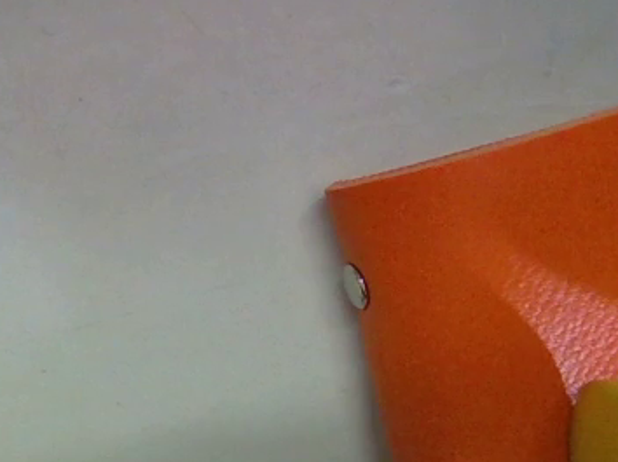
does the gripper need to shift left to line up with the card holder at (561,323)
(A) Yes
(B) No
B
